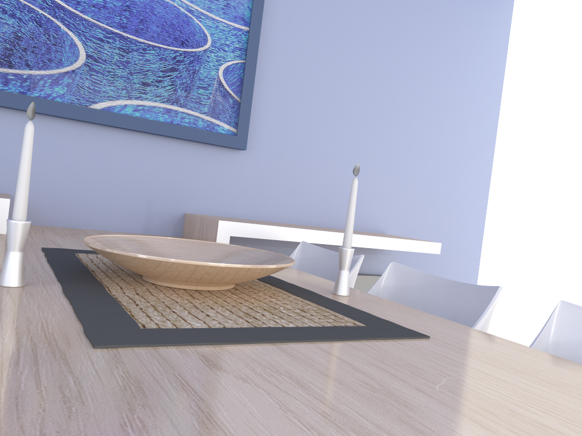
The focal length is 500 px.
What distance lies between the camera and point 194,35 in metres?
2.39

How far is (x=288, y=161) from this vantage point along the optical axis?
2.77m

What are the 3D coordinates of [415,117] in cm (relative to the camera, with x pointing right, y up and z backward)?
(79, 64, -319)

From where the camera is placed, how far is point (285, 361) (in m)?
0.68

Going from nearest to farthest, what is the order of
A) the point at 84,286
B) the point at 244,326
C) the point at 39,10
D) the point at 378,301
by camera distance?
the point at 244,326 < the point at 84,286 < the point at 378,301 < the point at 39,10

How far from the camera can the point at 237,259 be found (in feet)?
4.49

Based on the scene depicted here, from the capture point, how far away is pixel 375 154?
3.06m

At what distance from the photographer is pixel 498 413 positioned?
588mm

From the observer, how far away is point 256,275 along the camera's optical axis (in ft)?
3.55

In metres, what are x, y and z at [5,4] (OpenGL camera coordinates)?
(-1.14, 0.85, -2.01)

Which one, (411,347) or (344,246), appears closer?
(411,347)

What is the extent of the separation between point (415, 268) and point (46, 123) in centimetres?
229

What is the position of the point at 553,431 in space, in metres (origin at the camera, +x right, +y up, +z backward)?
(0.29, -0.23, -0.55)

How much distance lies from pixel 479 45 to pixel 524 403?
129 inches

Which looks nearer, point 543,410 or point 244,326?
point 543,410

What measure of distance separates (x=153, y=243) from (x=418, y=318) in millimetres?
721

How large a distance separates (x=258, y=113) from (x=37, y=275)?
176 centimetres

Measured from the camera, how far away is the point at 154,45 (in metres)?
2.30

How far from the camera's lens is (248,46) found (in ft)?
8.28

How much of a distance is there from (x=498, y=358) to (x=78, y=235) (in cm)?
165

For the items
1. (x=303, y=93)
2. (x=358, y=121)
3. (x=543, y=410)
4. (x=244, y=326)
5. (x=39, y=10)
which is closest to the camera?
(x=543, y=410)

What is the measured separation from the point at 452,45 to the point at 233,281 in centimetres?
280

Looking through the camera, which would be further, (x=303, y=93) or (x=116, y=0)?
(x=303, y=93)
